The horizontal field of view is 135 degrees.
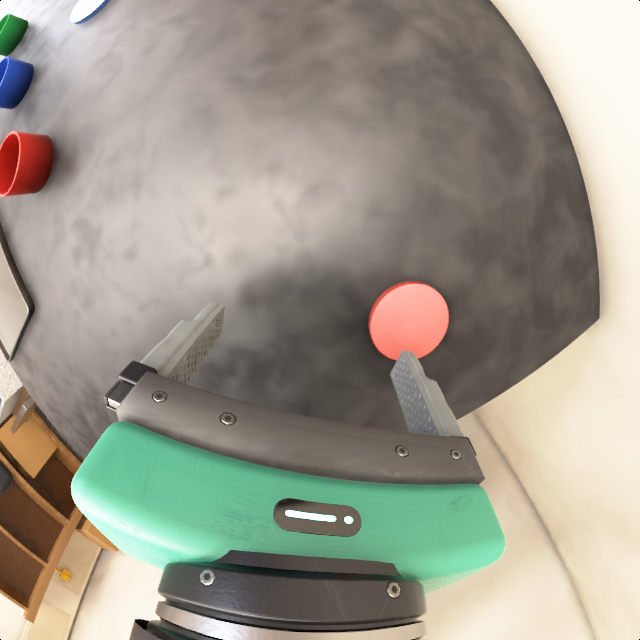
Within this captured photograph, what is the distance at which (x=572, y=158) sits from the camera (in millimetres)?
141

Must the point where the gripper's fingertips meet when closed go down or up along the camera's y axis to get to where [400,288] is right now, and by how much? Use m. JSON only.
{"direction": "up", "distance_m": 0.035}

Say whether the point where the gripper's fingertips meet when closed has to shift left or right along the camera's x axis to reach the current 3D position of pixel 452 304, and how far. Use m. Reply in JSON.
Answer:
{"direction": "right", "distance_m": 0.108}

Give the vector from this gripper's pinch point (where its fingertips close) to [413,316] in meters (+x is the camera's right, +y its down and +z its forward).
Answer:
(0.073, -0.016, 0.025)

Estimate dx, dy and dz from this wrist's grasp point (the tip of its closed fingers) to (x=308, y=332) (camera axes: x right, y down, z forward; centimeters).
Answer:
(-0.4, -0.4, 3.8)

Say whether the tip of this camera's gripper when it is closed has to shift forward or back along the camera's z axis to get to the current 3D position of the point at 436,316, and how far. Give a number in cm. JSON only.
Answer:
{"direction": "forward", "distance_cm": 2.6}

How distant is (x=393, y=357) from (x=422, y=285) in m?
0.059

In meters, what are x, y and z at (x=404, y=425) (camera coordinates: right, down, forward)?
(0.082, 0.102, 0.241)

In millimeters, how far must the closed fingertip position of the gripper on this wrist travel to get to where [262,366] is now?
68

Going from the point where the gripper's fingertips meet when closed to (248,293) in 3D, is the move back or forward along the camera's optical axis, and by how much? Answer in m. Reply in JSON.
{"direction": "forward", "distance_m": 0.025}

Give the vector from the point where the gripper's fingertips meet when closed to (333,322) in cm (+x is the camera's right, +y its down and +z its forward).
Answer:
(1.5, -1.2, 3.5)

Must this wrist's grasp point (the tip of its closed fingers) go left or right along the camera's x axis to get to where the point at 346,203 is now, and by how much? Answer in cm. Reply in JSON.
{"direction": "right", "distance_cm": 2.2}

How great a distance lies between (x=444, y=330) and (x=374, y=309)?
0.197ft

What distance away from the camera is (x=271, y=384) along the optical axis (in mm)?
219

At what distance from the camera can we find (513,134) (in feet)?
0.462

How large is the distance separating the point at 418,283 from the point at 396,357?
0.059 m

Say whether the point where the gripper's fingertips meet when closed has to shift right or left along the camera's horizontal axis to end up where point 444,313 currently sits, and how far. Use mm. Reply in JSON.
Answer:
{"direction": "right", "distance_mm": 98}

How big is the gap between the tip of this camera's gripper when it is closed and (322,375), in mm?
61

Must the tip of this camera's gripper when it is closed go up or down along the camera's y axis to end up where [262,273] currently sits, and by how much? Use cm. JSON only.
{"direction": "up", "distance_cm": 4.6}

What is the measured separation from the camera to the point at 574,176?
0.148 metres
